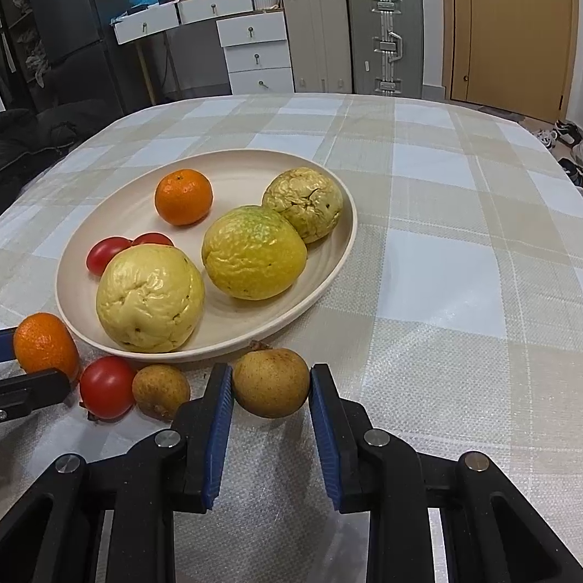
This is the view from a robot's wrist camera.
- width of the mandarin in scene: 43 millimeters
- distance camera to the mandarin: 226 millimeters
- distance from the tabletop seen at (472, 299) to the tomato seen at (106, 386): 203 millimeters
